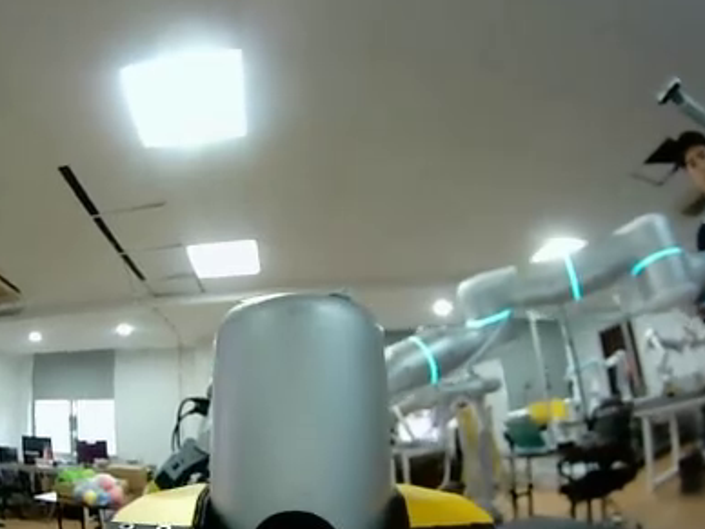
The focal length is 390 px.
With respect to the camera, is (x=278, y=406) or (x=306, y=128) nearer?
(x=278, y=406)

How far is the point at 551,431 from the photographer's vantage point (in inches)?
154.11

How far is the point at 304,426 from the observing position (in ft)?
0.262

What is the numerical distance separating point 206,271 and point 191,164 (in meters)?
1.460

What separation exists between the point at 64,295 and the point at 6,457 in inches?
105.17

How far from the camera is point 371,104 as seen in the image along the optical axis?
2.055m

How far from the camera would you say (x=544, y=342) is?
4619mm

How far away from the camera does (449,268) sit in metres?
4.230

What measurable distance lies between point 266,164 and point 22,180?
164.1cm

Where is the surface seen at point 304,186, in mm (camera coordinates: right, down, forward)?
(-324, -548, 2633)

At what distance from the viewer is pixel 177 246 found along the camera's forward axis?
2.976m

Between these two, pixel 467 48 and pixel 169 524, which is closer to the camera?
pixel 169 524

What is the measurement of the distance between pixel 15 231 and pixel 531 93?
374.0 cm

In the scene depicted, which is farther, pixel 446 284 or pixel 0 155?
pixel 446 284

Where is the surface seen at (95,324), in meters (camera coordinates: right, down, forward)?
(-3.078, 0.629, 3.851)

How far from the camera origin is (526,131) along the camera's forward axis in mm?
2345

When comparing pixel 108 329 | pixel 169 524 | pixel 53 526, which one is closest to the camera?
pixel 169 524

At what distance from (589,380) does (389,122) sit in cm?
421.3

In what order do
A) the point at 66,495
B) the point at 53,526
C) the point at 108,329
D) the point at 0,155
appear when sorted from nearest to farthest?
1. the point at 66,495
2. the point at 0,155
3. the point at 53,526
4. the point at 108,329

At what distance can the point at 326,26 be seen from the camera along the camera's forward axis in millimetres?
1552

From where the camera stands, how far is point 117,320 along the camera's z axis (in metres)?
3.884

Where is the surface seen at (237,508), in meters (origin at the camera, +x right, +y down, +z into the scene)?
(-0.026, 0.055, 0.072)

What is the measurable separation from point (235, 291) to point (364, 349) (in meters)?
4.040
